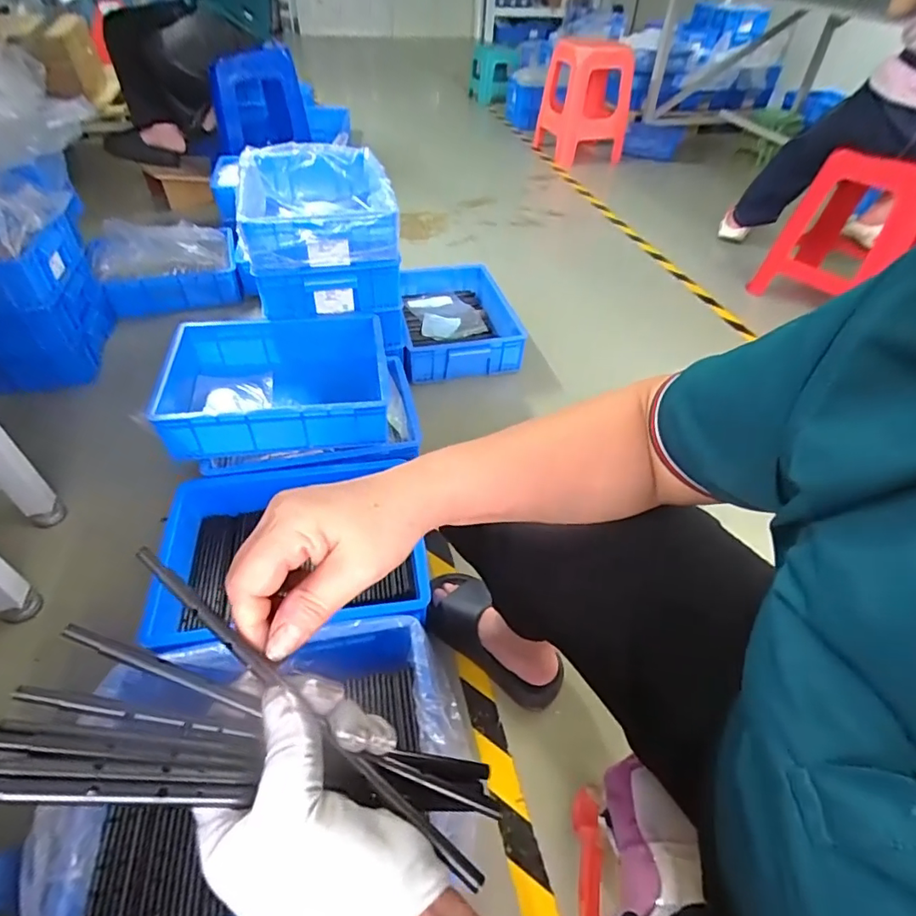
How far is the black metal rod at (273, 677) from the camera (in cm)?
24.6
